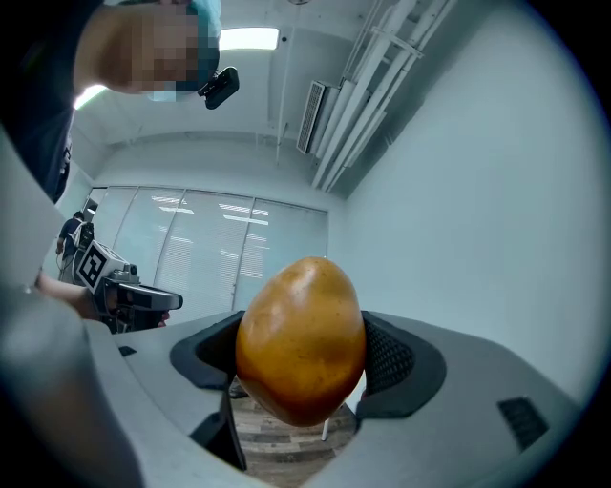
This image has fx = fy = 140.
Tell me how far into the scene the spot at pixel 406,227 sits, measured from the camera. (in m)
Approx. 1.05 m

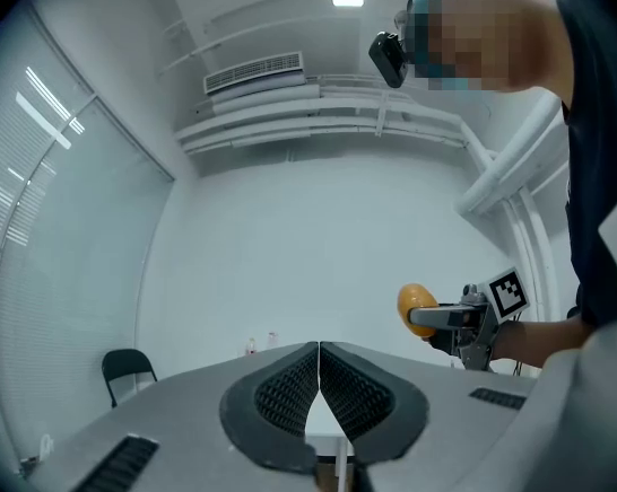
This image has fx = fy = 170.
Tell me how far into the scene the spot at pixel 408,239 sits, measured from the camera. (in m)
Approx. 1.27 m

